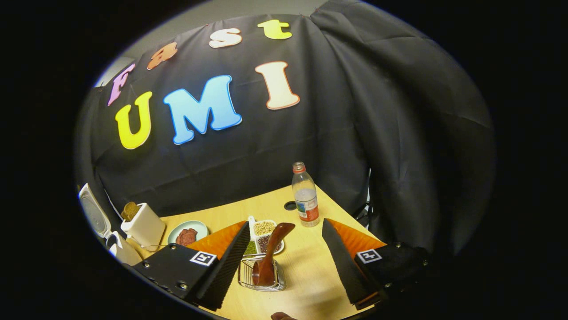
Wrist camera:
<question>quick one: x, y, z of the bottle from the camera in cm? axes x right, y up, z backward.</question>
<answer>[4.0, -5.2, -32.0]</answer>
